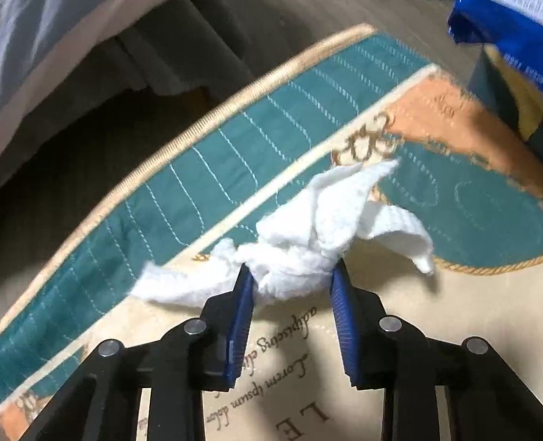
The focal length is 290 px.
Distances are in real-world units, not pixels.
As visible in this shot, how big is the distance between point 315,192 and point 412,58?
0.14 metres

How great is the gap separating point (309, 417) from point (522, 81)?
23.2cm

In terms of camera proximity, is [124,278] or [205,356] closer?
[205,356]

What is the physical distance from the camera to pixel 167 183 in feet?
0.56

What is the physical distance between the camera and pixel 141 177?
0.17 metres

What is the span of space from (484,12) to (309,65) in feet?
0.41

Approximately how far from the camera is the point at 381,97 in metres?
0.16

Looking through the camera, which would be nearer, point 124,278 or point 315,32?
point 124,278

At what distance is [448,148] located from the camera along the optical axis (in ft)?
0.48

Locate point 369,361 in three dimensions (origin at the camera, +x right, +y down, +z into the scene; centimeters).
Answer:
(2.6, 3.9, 6.9)

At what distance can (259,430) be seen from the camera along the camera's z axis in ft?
0.40

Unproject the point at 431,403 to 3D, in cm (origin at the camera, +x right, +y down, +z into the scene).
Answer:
(3.3, 4.0, 4.7)

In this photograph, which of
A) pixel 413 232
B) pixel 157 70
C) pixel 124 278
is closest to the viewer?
pixel 413 232

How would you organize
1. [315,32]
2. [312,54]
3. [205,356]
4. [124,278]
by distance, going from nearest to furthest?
1. [205,356]
2. [124,278]
3. [312,54]
4. [315,32]

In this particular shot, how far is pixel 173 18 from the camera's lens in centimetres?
26.3

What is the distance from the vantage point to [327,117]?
0.542 ft

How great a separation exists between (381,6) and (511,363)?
2.418ft

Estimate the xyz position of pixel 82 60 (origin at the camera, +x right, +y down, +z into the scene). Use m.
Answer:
(-0.223, -0.176, 0.247)

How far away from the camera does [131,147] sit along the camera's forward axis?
492 mm

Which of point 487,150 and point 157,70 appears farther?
point 157,70

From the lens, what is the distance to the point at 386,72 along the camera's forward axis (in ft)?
0.55

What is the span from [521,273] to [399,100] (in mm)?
130
